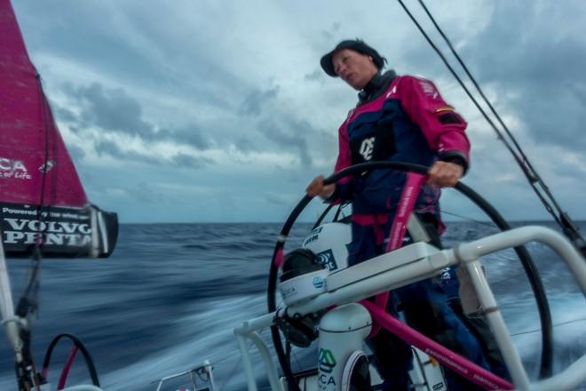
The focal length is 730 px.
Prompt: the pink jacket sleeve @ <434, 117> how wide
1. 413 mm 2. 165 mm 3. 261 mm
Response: 2. 165 mm

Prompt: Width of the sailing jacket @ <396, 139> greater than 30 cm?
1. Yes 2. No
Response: 1. Yes

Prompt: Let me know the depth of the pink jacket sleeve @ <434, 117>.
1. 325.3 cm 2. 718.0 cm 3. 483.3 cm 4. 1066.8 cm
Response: 1. 325.3 cm

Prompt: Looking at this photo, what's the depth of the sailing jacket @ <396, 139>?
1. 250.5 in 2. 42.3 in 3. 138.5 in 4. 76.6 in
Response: 3. 138.5 in

